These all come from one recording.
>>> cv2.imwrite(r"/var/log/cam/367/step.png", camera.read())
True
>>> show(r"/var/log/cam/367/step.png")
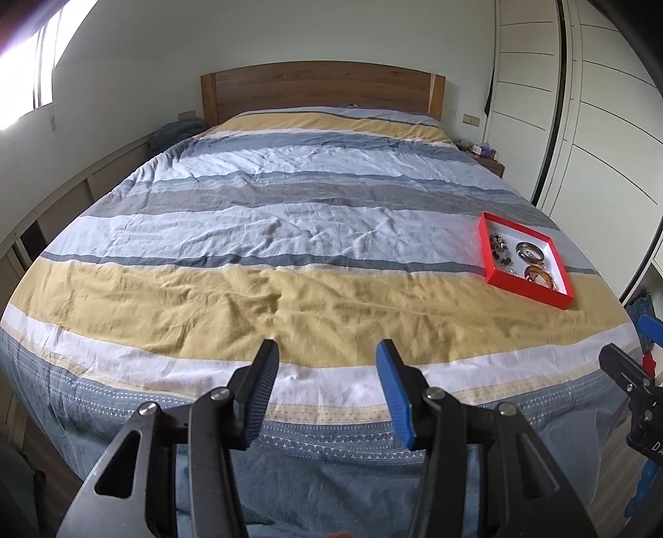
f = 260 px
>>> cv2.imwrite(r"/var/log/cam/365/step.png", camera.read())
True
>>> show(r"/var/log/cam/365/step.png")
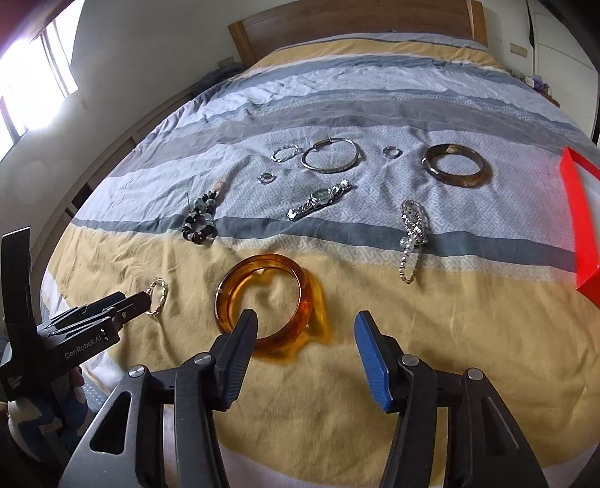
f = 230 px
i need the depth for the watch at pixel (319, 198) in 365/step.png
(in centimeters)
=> 21.8 cm
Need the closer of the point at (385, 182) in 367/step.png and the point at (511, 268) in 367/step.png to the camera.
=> the point at (511, 268) in 367/step.png
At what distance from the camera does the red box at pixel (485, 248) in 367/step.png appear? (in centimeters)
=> 42.4 cm
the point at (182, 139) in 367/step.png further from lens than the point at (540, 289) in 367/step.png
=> yes
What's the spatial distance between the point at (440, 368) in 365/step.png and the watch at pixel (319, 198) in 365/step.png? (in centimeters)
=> 17.6 cm
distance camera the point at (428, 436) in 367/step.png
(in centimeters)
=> 6.1 cm
